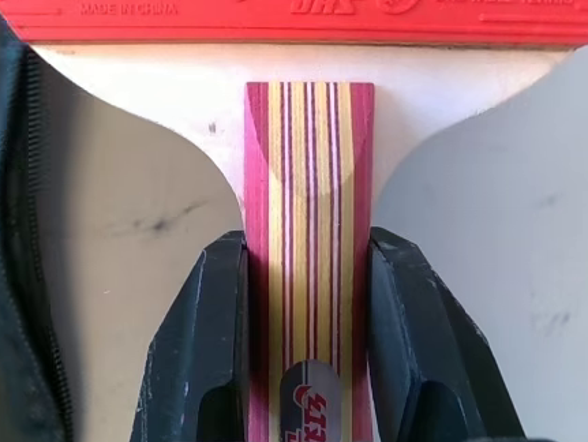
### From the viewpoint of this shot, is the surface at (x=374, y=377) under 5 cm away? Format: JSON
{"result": false}

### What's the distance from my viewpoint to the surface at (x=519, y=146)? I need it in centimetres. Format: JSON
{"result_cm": 20}

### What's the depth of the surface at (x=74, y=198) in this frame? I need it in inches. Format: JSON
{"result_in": 7}

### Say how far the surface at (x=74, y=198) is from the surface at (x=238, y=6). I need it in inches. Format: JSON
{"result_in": 4}

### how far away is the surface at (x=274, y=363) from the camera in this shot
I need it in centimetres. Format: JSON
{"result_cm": 11}

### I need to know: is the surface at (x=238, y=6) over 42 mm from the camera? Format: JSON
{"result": true}

